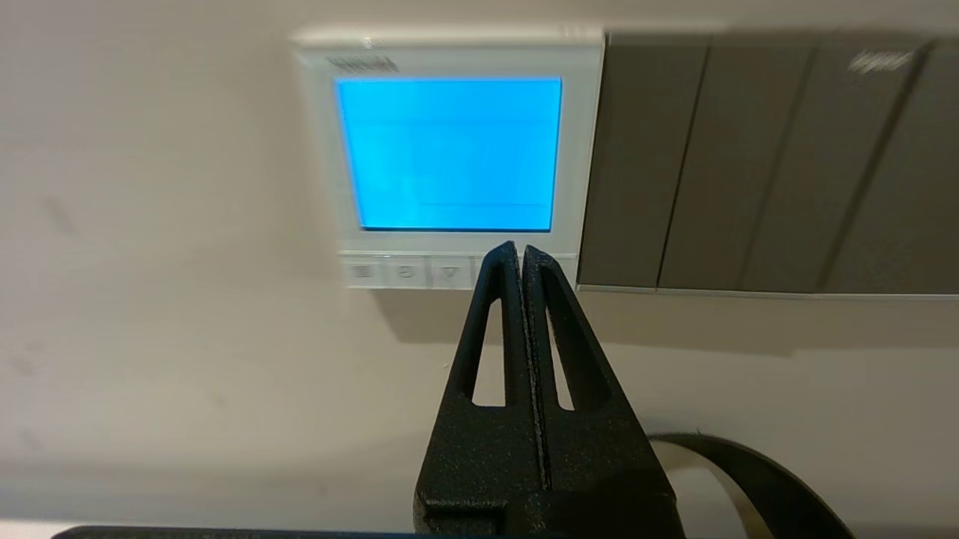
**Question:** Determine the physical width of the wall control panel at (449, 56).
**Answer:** 84 mm

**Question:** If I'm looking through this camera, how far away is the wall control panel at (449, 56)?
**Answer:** 135 mm

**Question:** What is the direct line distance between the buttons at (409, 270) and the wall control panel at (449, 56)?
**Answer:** 76 mm

